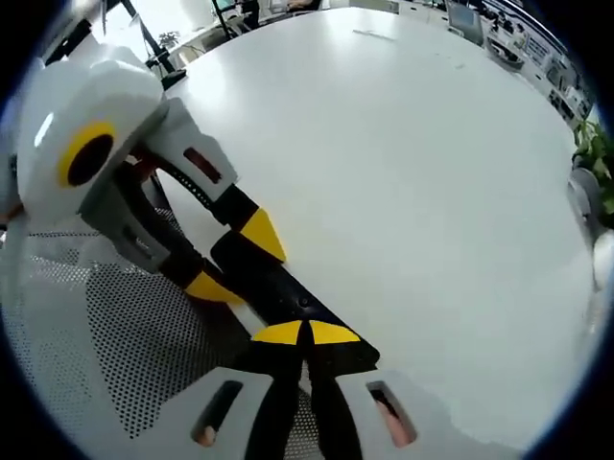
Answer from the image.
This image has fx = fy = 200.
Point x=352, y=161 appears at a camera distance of 17.7 cm.
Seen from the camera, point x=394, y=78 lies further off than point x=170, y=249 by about 11.4 cm.
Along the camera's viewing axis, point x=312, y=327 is 9.6 cm out.
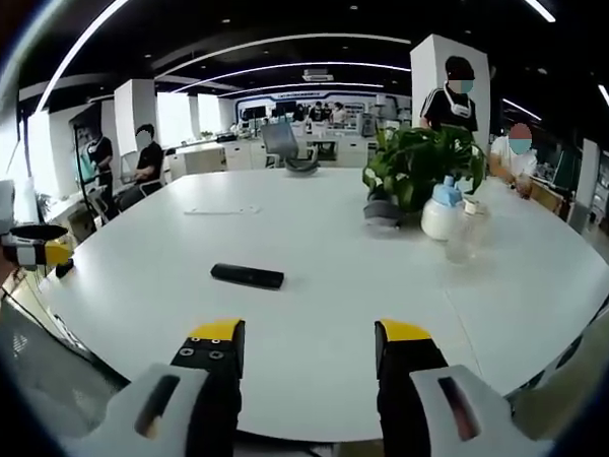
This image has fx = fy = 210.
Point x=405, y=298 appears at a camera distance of 32.5 cm.
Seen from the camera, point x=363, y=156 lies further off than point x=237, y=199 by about 175.7 cm.
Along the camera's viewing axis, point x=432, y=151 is 43.6 cm out.
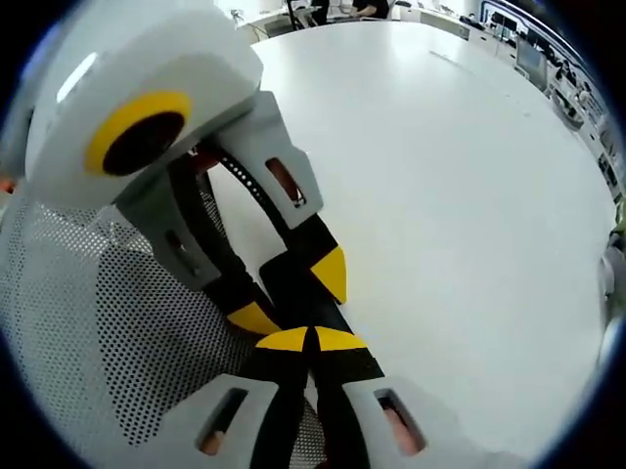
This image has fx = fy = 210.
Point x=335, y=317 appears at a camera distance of 13.4 cm.
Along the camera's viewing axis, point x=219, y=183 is 20.3 cm out.
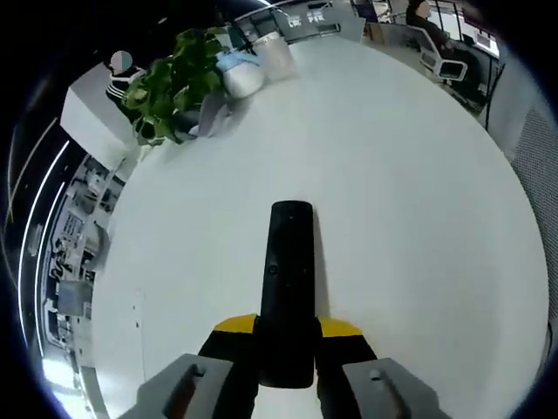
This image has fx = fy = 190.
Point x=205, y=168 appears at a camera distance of 28.6 cm.
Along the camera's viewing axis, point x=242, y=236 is 19.5 cm out.
